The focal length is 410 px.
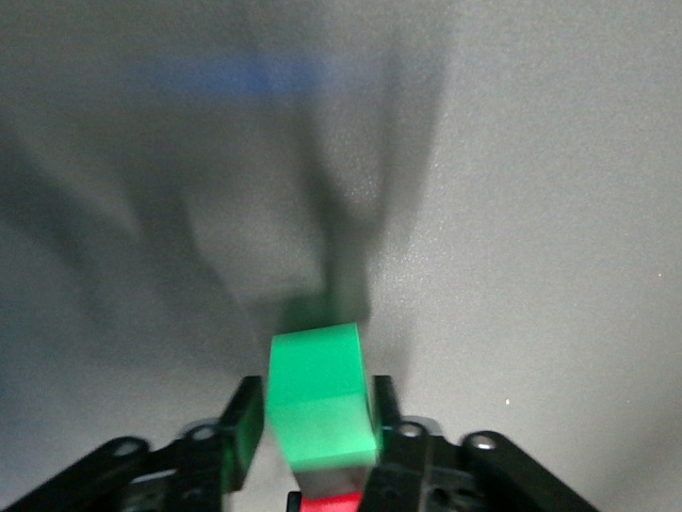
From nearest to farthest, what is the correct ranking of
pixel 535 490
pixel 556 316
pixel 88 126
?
1. pixel 535 490
2. pixel 88 126
3. pixel 556 316

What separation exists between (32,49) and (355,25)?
8.0cm

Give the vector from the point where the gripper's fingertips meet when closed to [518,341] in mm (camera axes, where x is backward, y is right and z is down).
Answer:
(-17, 87, -27)

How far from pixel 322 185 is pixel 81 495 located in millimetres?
100

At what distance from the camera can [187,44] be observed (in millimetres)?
103

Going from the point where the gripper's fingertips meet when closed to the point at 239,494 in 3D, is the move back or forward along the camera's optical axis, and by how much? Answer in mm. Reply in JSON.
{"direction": "forward", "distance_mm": 84}

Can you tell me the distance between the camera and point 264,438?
0.696 feet

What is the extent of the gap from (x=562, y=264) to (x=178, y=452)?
0.144 metres

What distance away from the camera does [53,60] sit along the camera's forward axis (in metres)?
0.103

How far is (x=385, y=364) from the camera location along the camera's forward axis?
18.4 cm

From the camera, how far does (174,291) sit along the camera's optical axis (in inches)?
5.96

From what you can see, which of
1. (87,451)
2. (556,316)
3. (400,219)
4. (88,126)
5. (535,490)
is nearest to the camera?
(535,490)

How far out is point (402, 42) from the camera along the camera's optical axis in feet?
0.347

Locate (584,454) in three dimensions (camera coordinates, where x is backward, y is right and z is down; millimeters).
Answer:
(-249, 146, 118)

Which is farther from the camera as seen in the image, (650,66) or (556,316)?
(556,316)

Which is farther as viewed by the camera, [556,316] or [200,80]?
[556,316]

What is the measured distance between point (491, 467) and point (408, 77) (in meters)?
0.102

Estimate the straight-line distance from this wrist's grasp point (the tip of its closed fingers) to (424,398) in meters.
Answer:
0.062

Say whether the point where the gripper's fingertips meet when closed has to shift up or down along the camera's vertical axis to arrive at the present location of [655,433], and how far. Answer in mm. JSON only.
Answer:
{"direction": "down", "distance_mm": 38}

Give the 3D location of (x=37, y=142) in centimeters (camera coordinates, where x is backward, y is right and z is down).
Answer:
(-11.5, -8.6, -3.3)

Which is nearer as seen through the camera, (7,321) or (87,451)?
(7,321)

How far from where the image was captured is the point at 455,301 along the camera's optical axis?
16.3 cm

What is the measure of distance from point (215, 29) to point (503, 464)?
128 millimetres

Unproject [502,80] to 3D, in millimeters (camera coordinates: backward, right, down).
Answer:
(-113, 44, -50)

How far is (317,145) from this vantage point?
0.121 m

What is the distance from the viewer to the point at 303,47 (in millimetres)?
105

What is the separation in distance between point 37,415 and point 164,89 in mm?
172
